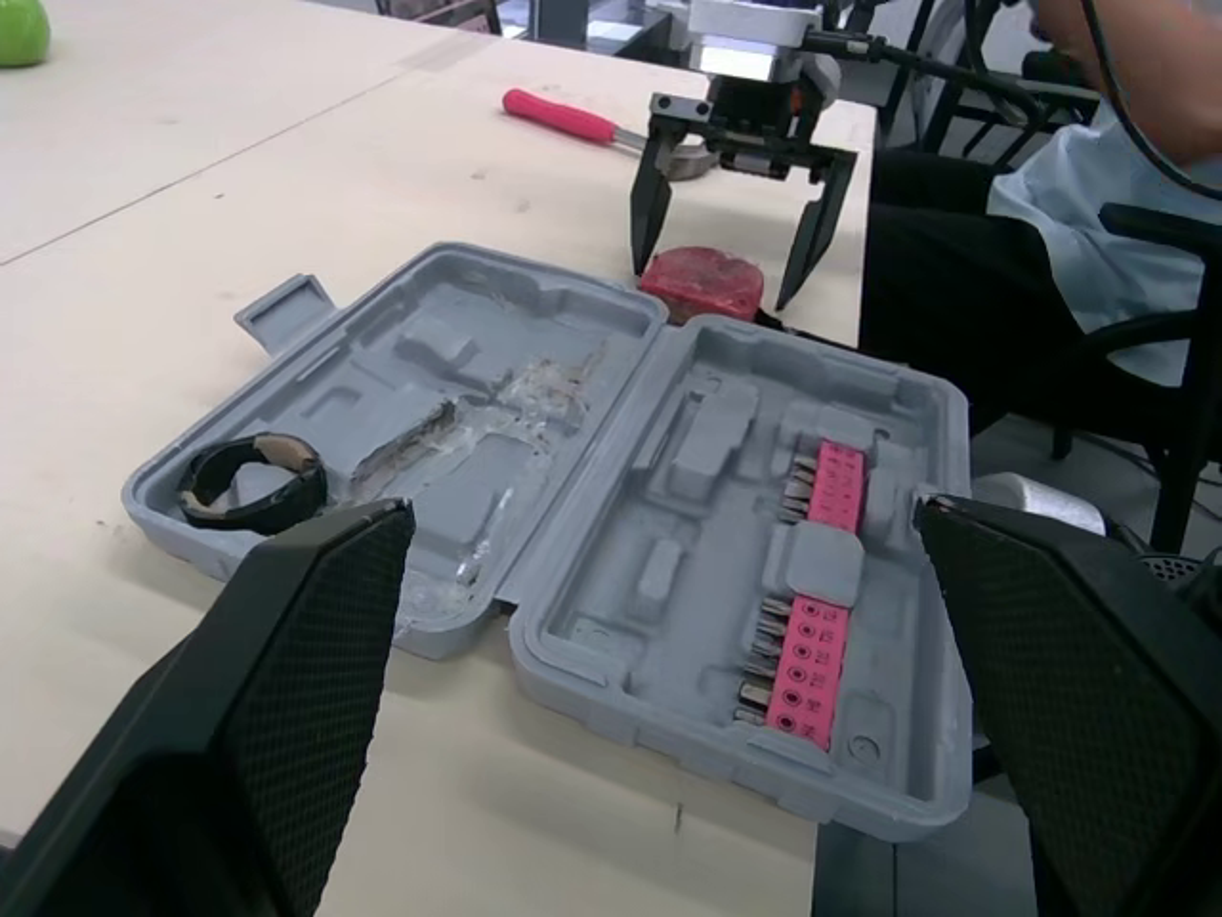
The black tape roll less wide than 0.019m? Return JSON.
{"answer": false}
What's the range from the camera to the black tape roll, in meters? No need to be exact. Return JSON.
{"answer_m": 0.24}
